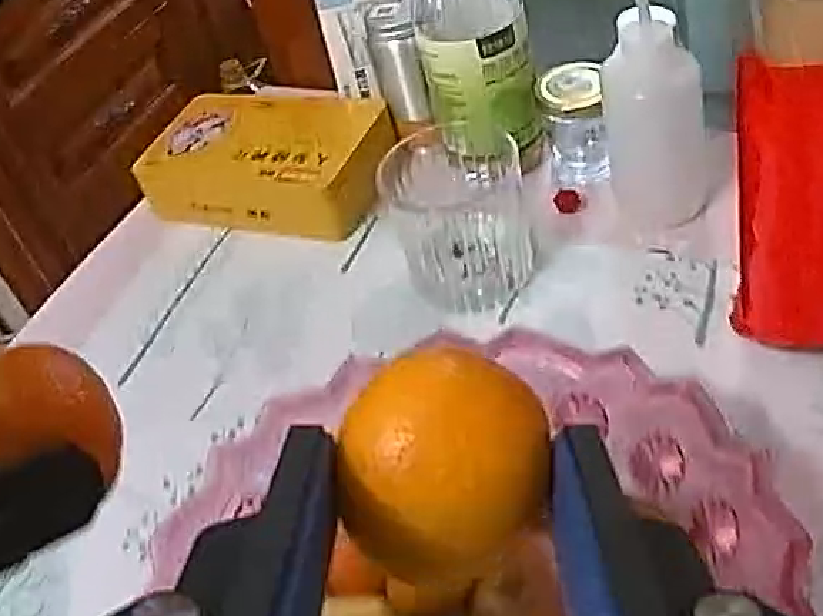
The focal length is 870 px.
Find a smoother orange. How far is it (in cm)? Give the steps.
Location: (442, 464)
Edges: (361, 545), (524, 381)
Apparent span = √((524 - 361)² + (545 - 381)²) = 231 px
True span ≈ 3.2 cm
Depth = focal length · true span / apparent span = 870 · 3.2 / 231 = 12.1 cm
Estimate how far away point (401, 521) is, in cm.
11.1
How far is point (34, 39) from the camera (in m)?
1.35
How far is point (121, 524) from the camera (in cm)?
45.0
